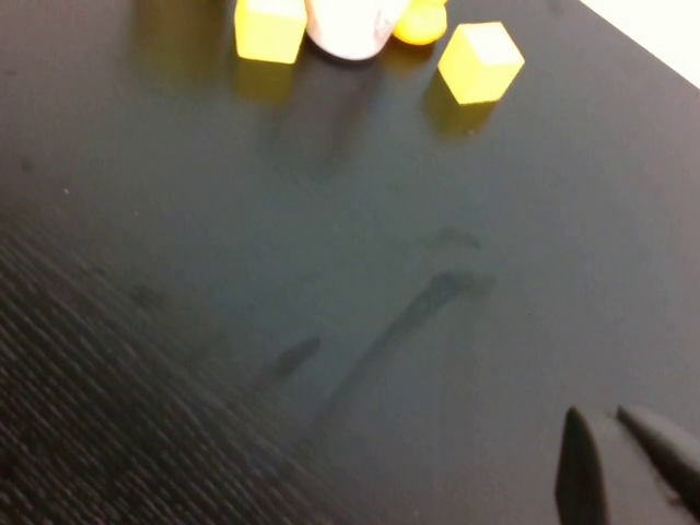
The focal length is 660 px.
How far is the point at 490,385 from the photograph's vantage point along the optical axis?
348 mm

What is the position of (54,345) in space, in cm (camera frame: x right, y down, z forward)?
(-12.6, 3.3, 29.4)

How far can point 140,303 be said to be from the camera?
0.314m

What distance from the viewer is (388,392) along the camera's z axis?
32.9cm

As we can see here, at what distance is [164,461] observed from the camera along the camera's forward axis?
11.17 inches

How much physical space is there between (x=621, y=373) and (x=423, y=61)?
0.241 m

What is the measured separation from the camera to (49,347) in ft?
0.960

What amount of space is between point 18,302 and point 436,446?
0.206 metres

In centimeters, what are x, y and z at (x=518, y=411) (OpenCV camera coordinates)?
(9.3, 7.4, 34.6)

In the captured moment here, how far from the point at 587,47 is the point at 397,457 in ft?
1.244

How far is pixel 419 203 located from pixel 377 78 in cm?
10.0

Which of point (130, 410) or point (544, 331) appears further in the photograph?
point (544, 331)

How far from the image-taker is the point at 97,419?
284mm

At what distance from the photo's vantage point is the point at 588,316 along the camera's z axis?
390 millimetres

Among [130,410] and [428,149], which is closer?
[130,410]

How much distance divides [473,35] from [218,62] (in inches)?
6.57

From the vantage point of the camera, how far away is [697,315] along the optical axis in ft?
1.370

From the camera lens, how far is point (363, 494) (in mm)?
302

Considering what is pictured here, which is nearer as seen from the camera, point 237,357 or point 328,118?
point 237,357

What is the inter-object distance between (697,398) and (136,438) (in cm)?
31.1

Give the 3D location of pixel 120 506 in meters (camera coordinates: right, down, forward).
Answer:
(-0.089, 0.096, 0.271)
